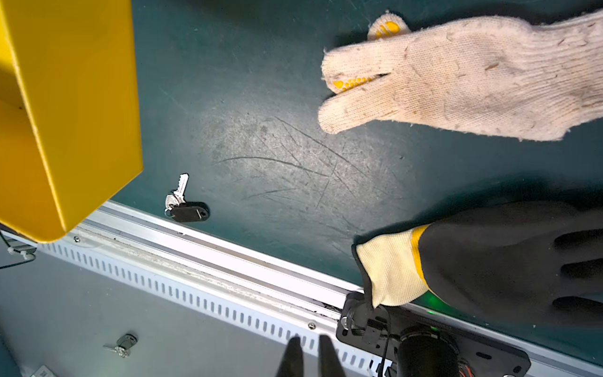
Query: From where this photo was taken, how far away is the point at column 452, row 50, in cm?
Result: 23.7 cm
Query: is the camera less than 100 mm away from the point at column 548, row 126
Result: nope
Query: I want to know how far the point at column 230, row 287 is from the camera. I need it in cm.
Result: 41.6 cm
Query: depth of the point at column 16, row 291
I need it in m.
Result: 0.564 m
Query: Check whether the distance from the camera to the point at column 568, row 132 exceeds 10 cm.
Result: yep
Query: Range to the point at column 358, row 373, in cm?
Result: 41.4 cm
